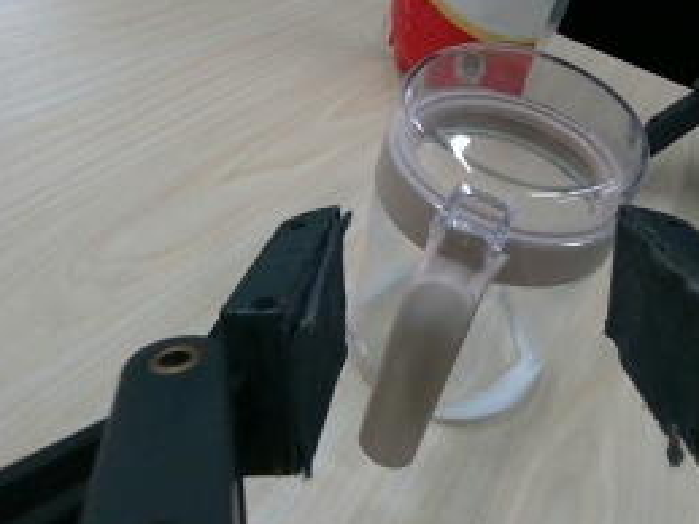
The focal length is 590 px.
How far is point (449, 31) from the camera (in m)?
0.346
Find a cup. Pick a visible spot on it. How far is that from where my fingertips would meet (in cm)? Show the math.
Where the fingertips would meet: pixel (484, 247), depth ≈ 11.4 cm
Cup: pixel (516, 147), depth ≈ 19.5 cm
Forward = object depth - fingertip depth = 19.5 - 11.4 = 8.1 cm
Right of the fingertips ≈ 1.8 cm
Down from the fingertips ≈ -2.8 cm
Straight-line distance = √(forward² + right² + down²) = √(8.1² + 1.8² + (-2.8)²) = 8.8 cm
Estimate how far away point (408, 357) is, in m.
0.141
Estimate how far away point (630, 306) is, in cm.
9.5
